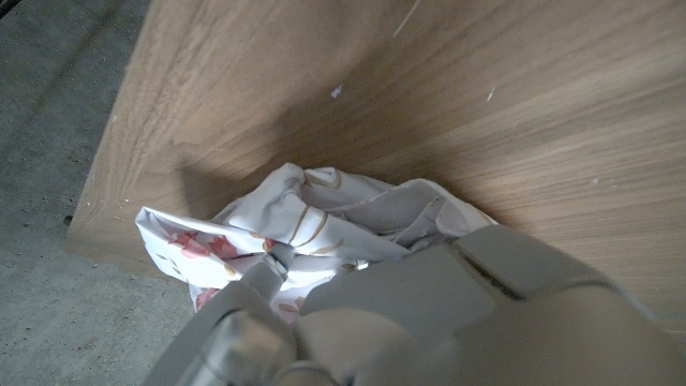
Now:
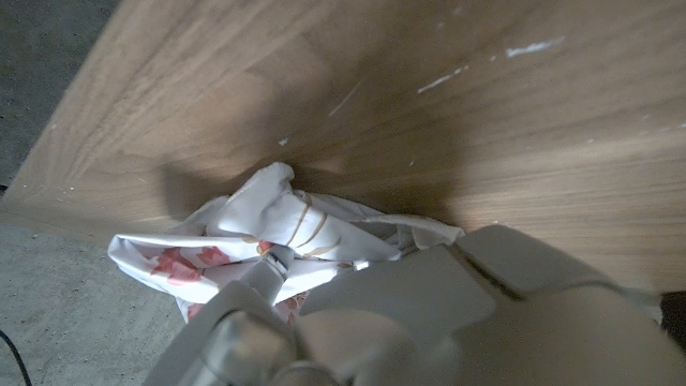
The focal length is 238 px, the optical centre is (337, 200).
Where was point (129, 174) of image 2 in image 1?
[176, 173]
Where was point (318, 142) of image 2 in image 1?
[366, 94]
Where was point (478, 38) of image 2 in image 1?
out of view
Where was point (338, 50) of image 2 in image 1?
out of view
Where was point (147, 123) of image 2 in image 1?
[194, 102]
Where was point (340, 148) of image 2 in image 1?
[390, 99]
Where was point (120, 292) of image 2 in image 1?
[164, 320]
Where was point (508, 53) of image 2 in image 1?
out of view
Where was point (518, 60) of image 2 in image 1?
out of view
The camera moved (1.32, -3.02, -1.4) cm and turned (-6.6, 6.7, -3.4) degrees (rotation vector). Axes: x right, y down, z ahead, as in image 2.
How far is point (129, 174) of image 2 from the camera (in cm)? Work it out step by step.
In image 1: (176, 173)
Lens distortion: small
Without the rotation = (176, 173) rotated by (6.6, -6.7, 3.4) degrees = (130, 129)
Parallax in y = 129 − 174 = -45 px
Pixels from centre = 129 − 200 = -71 px
Depth = (focal length × move down − pixels from centre × move ahead) / parallax = (238 × (-3.02) − (-71) × (-1.4)) / (-45) = (-718.76 − 99.4) / (-45) = -818.16 / (-45) = 18.2 cm
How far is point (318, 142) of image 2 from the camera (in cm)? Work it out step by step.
In image 1: (366, 94)
Lens distortion: small, but non-square pixels can throw off triangulation
Depth ≈ 12.0 cm
